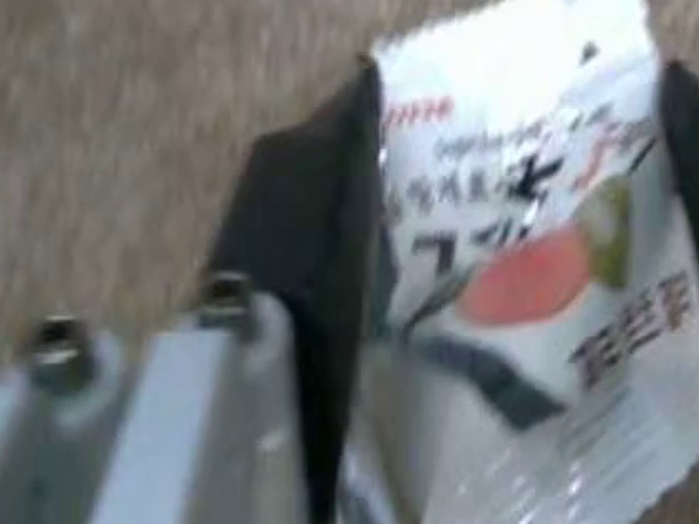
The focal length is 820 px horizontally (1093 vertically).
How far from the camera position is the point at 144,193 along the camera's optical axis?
150mm

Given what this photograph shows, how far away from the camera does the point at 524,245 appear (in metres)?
0.118

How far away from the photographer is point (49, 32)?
161mm

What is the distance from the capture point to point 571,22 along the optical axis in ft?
0.400

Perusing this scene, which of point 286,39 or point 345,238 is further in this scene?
point 286,39

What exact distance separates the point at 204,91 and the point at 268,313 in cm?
7.8

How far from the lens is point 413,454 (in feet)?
0.390

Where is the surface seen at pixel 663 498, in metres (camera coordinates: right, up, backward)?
(0.049, -0.028, -0.124)

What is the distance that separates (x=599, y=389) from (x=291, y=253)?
56mm

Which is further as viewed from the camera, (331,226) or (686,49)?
(686,49)

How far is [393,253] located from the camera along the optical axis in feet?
0.393

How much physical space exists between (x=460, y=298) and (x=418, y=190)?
1.3 cm

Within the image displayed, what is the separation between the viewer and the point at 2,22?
16.3 cm

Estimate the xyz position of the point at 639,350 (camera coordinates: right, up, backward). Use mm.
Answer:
(44, -10, -120)

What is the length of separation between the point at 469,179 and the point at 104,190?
68 mm

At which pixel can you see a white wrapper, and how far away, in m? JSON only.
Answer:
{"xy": [530, 318], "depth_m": 0.118}

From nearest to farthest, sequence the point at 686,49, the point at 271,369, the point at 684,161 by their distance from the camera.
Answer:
the point at 271,369, the point at 684,161, the point at 686,49

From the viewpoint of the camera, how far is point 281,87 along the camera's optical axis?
0.151m
